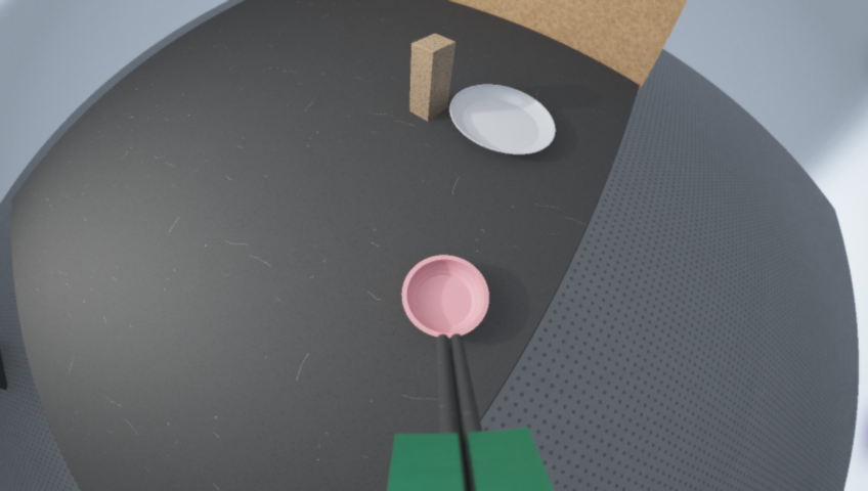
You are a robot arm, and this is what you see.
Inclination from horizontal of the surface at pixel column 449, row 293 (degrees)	0 degrees
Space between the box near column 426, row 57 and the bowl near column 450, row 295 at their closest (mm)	233 millimetres
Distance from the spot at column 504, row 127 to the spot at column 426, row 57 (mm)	161 millimetres
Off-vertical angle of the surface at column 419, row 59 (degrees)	0 degrees
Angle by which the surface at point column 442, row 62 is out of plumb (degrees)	0 degrees
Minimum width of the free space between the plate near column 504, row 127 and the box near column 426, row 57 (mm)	7 millimetres
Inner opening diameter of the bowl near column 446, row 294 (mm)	77 millimetres
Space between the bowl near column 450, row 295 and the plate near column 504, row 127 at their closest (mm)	171 millimetres
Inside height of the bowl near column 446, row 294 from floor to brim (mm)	18 millimetres
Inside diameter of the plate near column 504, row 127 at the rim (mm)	160 millimetres
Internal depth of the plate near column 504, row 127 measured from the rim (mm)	16 millimetres
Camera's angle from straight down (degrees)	28 degrees
